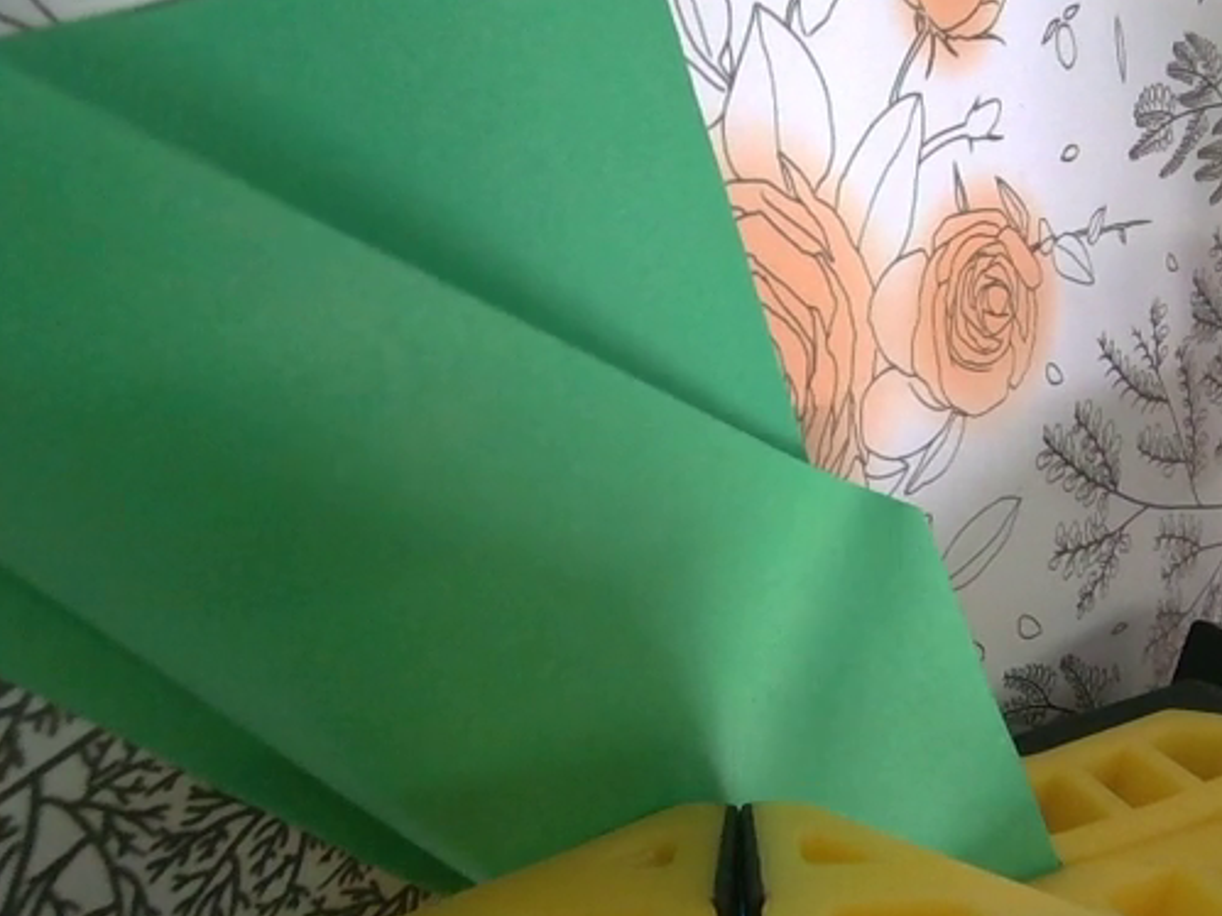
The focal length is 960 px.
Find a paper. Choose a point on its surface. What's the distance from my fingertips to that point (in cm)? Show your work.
Where the fingertips would meet: at (739, 843), depth ≈ 9.4 cm
Paper: at (481, 576), depth ≈ 7.4 cm
Forward = object depth - fingertip depth = 7.4 - 9.4 = -2.0 cm
Right of the fingertips ≈ -2.0 cm
Down from the fingertips ≈ -2.8 cm
Distance = sqrt(forward^2 + right^2 + down^2) = sqrt((-2.0)^2 + (-2.0)^2 + (-2.8)^2) = 4.0 cm
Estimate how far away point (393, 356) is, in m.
0.068
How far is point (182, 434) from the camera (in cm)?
6.1
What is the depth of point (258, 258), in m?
0.062
